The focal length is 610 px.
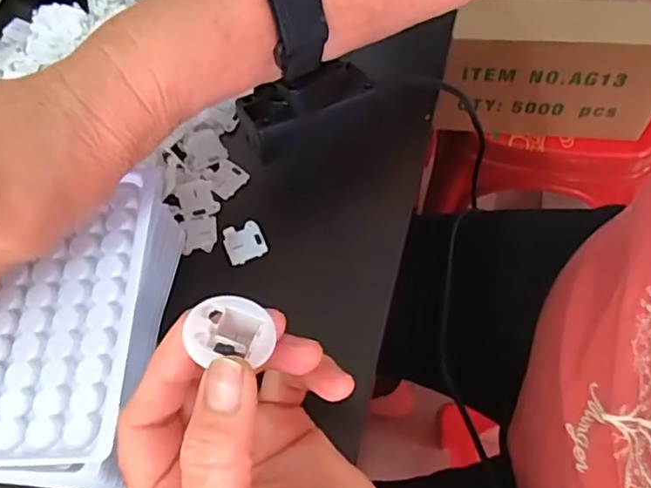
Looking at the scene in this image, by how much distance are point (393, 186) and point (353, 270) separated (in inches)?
2.33

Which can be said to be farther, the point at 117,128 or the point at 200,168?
the point at 200,168

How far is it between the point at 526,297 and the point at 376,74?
300 millimetres

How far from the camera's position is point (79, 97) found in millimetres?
232

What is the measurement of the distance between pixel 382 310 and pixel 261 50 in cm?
20.1

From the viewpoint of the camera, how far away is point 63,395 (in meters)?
0.25

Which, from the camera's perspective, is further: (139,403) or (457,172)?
(457,172)

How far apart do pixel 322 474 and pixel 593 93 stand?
56.3cm

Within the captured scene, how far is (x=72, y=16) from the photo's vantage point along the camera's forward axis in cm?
39.9

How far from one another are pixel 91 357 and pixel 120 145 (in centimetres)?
8.8

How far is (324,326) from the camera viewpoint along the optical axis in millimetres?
384

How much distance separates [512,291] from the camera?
1.826 feet

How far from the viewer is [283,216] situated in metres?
0.36

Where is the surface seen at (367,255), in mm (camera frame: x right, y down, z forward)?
(27, 7, 390)

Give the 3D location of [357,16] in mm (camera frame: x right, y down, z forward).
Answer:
(15, -103, 271)

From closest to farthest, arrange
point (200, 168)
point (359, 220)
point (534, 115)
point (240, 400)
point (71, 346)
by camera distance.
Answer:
point (240, 400) → point (71, 346) → point (200, 168) → point (359, 220) → point (534, 115)

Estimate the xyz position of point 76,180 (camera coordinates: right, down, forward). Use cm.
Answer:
(-9.4, -2.4, 23.3)

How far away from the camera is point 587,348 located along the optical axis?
318 millimetres

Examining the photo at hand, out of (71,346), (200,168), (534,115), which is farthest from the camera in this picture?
(534,115)

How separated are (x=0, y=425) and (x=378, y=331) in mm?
224

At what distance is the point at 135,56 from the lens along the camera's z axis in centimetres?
24.0

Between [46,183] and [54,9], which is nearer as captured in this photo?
[46,183]

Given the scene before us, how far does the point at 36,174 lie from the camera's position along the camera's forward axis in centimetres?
22.1
